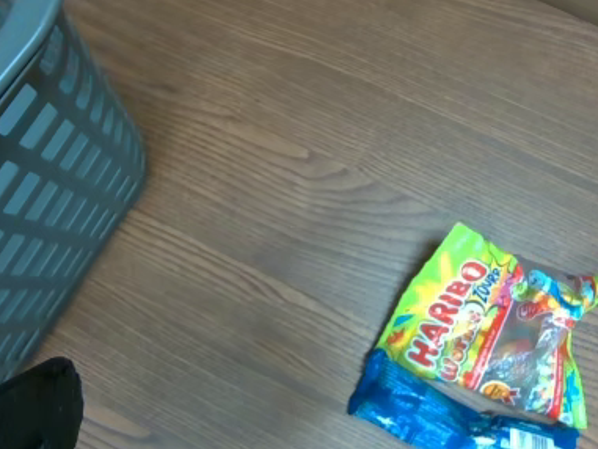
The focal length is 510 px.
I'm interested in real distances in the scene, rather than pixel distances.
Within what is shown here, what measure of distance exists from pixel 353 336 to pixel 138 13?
1.264 ft

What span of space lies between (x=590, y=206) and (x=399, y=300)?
0.204m

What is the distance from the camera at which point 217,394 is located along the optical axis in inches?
17.78

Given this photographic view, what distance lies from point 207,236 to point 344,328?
15.0 cm

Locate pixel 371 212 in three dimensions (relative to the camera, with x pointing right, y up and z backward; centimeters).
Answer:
(6.8, 1.1, -47.2)

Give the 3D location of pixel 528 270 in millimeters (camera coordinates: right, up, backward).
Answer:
(199, -40, -429)

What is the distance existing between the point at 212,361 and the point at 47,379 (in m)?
0.385

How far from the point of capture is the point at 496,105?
0.484 m

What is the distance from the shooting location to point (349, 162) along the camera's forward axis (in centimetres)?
48.2

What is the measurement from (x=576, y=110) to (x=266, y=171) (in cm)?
31.1

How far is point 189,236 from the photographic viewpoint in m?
0.479

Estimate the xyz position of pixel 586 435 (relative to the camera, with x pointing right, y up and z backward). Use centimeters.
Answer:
(24.9, -18.3, -42.5)

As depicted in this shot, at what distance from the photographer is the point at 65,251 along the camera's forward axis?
38.7 centimetres

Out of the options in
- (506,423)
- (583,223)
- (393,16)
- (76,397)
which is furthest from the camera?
(393,16)

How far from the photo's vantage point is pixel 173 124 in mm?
500

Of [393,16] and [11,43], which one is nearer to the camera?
[11,43]

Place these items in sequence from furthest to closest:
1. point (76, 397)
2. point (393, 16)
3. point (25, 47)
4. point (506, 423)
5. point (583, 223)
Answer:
point (393, 16) → point (583, 223) → point (506, 423) → point (25, 47) → point (76, 397)

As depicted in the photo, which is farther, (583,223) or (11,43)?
(583,223)

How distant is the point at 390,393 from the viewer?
0.417 meters

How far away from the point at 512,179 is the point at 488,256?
0.096 metres

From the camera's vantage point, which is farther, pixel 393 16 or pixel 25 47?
pixel 393 16

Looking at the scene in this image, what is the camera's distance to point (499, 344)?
414 mm

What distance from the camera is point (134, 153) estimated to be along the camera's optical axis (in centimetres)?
41.0
